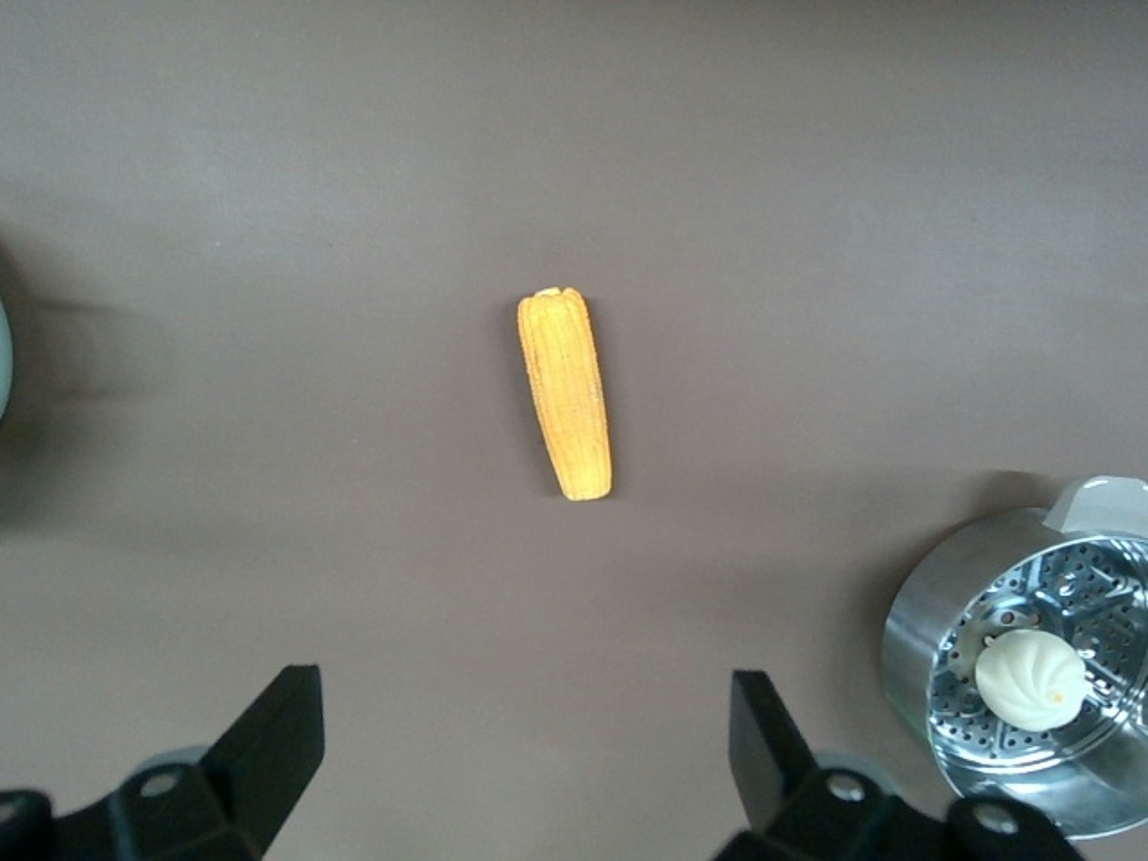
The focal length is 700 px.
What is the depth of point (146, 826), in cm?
9.7
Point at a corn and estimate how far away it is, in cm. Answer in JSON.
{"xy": [556, 336], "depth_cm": 47.7}
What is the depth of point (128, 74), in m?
0.481
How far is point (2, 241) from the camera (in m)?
0.498
